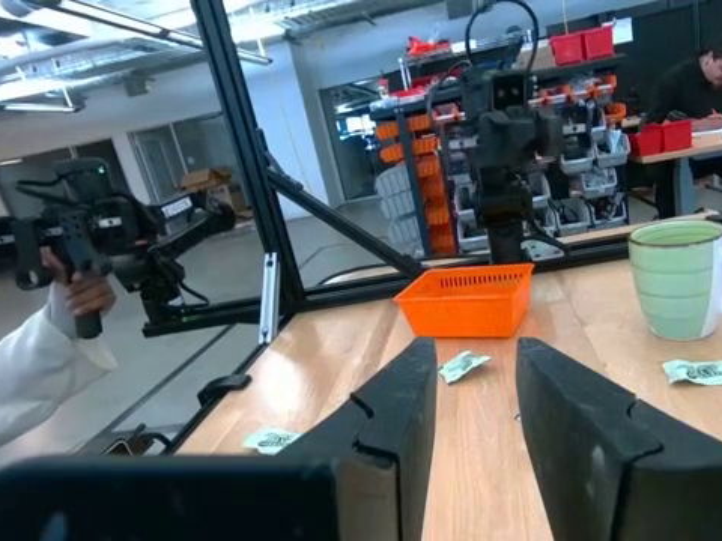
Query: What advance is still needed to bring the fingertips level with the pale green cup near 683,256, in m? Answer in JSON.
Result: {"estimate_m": 0.316}
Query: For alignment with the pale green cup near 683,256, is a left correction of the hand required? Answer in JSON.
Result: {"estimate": false}
